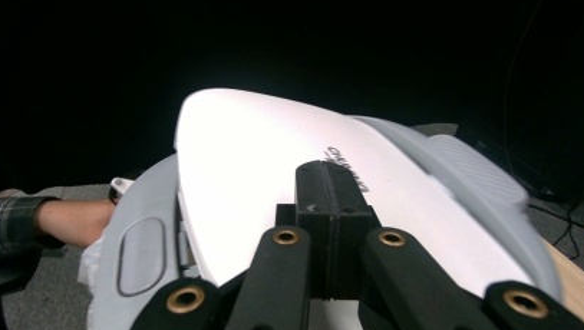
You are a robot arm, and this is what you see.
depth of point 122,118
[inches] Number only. 41
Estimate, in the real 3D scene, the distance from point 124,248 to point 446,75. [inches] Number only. 60
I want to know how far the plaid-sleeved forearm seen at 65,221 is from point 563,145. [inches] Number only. 67
